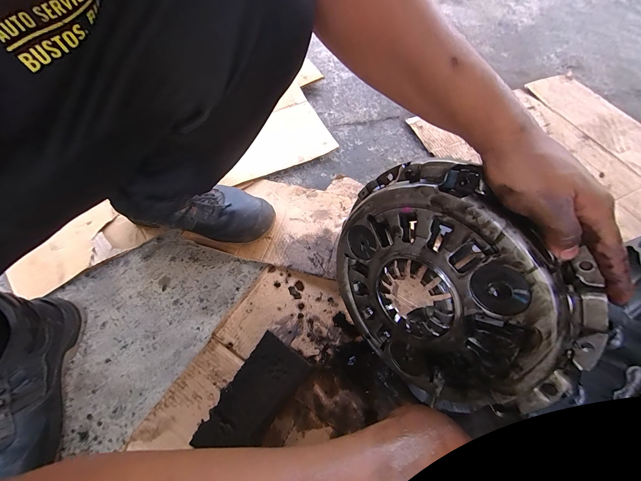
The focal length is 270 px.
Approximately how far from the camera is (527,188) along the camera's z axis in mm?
210

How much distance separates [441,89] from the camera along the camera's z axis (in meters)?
0.229

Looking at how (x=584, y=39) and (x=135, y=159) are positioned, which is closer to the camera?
(x=135, y=159)

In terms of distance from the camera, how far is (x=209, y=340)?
454 mm

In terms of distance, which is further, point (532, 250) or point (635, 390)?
point (635, 390)

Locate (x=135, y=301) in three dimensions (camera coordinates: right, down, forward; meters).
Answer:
(-0.333, 0.110, 0.488)

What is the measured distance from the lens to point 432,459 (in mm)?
176

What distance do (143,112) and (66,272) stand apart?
0.454 meters

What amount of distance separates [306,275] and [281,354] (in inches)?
6.12

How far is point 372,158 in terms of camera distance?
0.673 metres

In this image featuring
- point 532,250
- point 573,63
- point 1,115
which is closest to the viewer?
point 1,115

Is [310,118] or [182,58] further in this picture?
[310,118]

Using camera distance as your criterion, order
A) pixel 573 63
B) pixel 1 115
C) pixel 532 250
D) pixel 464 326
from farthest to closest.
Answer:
pixel 573 63 → pixel 464 326 → pixel 532 250 → pixel 1 115

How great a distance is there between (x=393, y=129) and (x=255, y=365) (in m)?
0.660

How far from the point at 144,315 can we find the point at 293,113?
58.6 centimetres

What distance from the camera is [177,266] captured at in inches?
20.61

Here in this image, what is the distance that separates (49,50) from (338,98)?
0.728m

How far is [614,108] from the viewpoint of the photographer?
0.786m

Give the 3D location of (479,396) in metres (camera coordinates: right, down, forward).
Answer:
(0.174, 0.171, 0.297)

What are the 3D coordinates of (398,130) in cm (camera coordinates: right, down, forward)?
(21.2, -29.7, 73.4)

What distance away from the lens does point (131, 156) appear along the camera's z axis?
0.952 feet

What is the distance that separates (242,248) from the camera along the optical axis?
54.0 centimetres

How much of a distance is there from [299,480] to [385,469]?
0.051 metres
